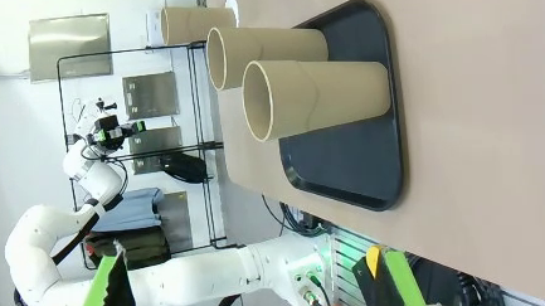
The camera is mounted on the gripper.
Q1. Does the width of the cup at pixel column 292, row 98 exceed 3 cm? Return a boolean.
A1. True

Q2. Straight-line distance, the cup at pixel column 292, row 98 to the black tray at pixel column 348, row 163 in cm?
A2. Straight line: 21.1 cm.

Q3. From the image, estimate how long the cup at pixel column 292, row 98 really is. Answer in cm.
A3. It's about 16.8 cm long.

Q4. distance from camera to the cup at pixel column 292, row 98 in cm?
A4. Approximately 45.1 cm.

